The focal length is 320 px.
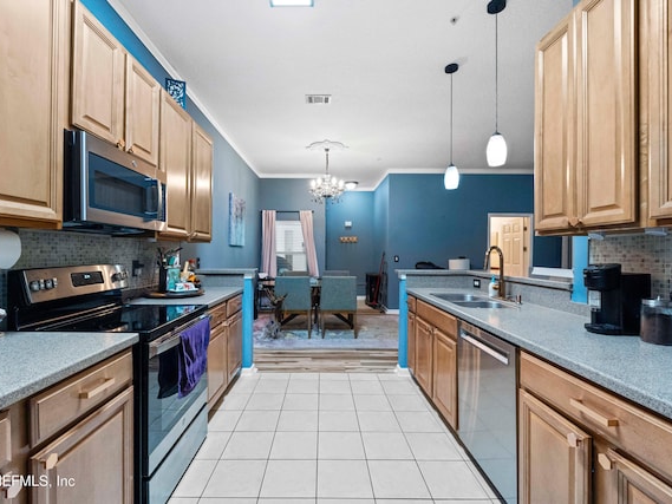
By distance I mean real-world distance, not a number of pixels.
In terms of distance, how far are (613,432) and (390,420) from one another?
167 centimetres

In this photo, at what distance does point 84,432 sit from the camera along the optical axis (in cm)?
99

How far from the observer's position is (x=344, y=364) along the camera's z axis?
11.7 feet

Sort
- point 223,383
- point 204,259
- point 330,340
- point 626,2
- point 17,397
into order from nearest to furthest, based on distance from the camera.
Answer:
point 17,397
point 626,2
point 223,383
point 204,259
point 330,340

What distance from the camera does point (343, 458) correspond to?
192 cm

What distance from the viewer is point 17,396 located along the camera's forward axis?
2.46 ft

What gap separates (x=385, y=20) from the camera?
2.32 meters

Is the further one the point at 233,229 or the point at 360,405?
the point at 233,229

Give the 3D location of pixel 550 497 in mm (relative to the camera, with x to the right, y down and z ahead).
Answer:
(771, 885, 1197)

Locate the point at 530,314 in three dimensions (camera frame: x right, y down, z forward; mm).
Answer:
(1122, 361, 1916)

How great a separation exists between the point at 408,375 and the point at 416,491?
1.60m

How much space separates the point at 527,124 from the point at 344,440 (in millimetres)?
4412

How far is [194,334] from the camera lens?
174cm

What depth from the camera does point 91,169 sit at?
135cm

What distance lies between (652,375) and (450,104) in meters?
3.43

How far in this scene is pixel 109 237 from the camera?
2.07 meters

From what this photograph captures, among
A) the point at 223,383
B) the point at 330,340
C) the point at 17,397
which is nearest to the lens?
the point at 17,397

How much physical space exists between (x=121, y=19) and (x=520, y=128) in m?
4.58

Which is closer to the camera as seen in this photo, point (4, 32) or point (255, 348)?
point (4, 32)

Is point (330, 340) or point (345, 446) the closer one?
point (345, 446)

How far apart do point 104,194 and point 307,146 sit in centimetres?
397

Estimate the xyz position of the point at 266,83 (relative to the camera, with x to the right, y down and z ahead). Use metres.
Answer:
(-0.69, -1.67, 3.14)

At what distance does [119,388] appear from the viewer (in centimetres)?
119
